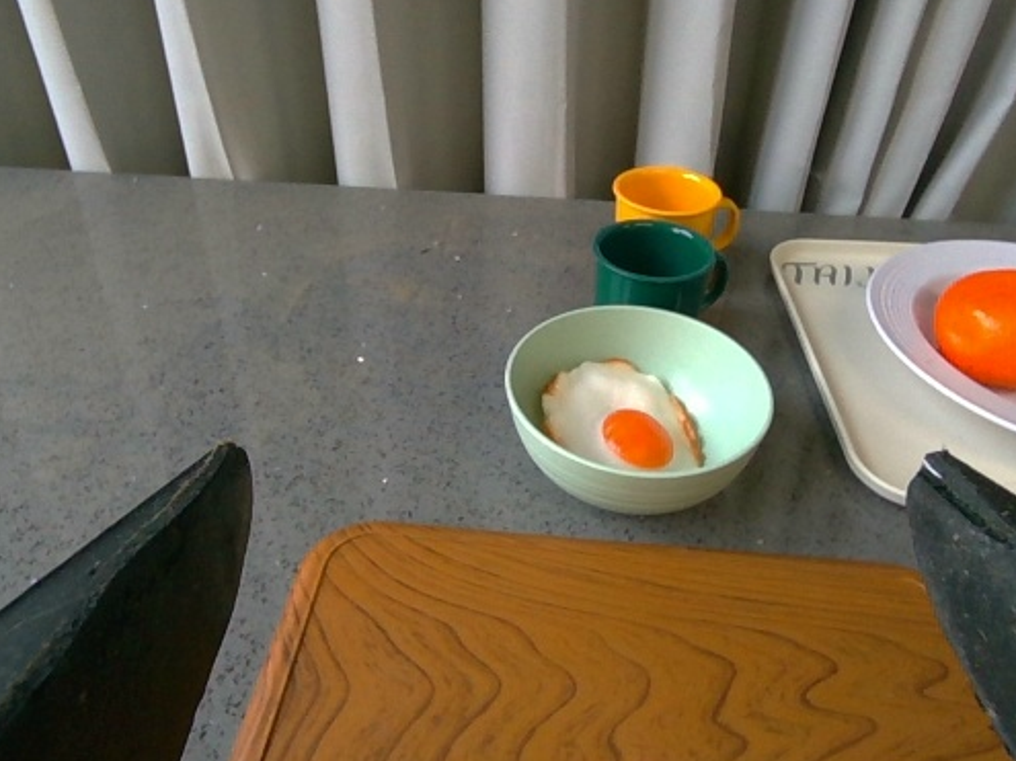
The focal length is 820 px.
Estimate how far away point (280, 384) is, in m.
0.484
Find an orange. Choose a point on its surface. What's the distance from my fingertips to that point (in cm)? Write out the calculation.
Where the fingertips would meet: pixel (571, 474), depth ≈ 10.2 cm
Orange: pixel (1004, 321), depth ≈ 45.4 cm
Ahead = object depth − fingertip depth = 45.4 − 10.2 = 35.2 cm
Right of the fingertips ≈ 27.3 cm
Down from the fingertips ≈ -1.1 cm
Distance = √(ahead² + right² + down²) = √(35.2² + 27.3² + (-1.1)²) = 44.6 cm
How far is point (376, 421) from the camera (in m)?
0.458
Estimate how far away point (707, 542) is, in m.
0.384
